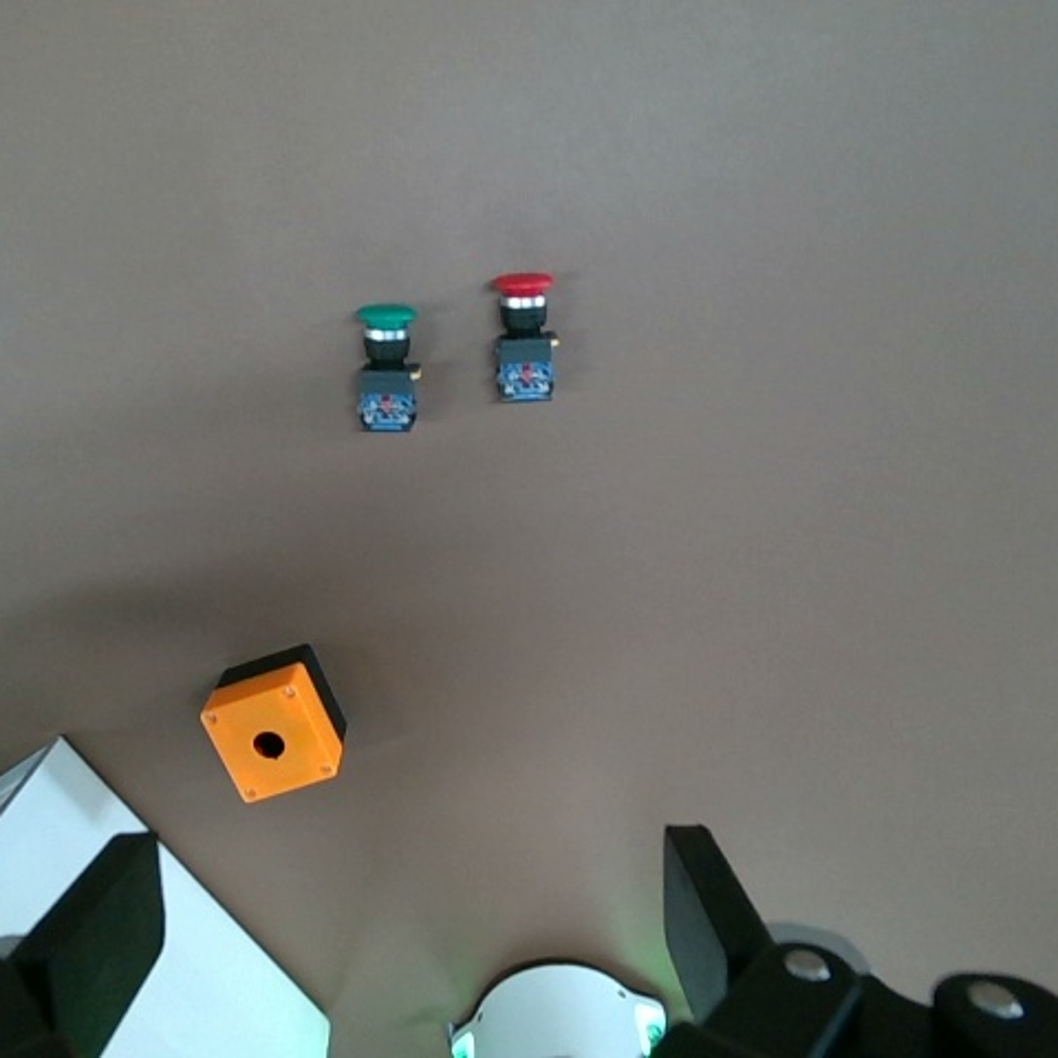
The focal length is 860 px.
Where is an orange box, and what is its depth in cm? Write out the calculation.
Location: (272, 717)
Edge pixels: (246, 663), (303, 785)
Apparent size = √((303 − 246)² + (785 − 663)²) = 135 px
Real size ≈ 9.8 cm
Distance = focal length × real size ÷ apparent size = 860 × 9.8 ÷ 135 = 62.4 cm
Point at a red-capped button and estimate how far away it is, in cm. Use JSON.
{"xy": [521, 285], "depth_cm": 52.7}
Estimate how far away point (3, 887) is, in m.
0.523
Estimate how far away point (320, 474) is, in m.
0.592
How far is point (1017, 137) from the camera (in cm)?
52.5
